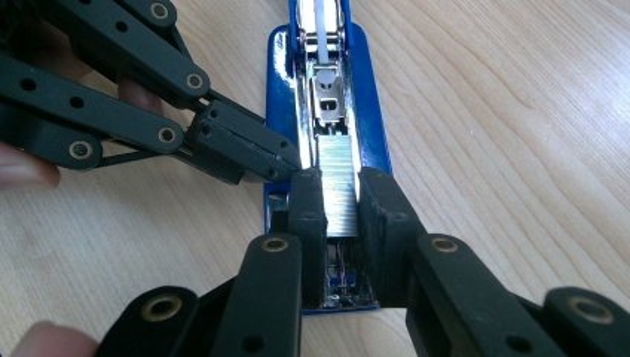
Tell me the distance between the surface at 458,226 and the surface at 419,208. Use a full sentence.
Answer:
Going straight from the surface at 458,226 to the surface at 419,208 covers 1.9 cm.
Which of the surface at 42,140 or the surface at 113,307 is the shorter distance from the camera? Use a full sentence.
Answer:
The surface at 42,140 and the surface at 113,307 differ in depth, and the closer of them is the surface at 42,140.
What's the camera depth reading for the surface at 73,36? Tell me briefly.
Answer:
The depth of the surface at 73,36 is 9.6 cm.
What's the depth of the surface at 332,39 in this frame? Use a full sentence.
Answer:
The estimated depth of the surface at 332,39 from the camera is 13.2 cm.
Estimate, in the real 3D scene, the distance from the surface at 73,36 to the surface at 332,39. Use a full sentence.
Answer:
The distance separating the surface at 73,36 and the surface at 332,39 is roughly 8.9 cm.
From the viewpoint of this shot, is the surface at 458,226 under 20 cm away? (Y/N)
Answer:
Y
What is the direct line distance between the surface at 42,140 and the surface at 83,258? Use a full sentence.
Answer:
The distance from the surface at 42,140 to the surface at 83,258 is 8.1 cm.
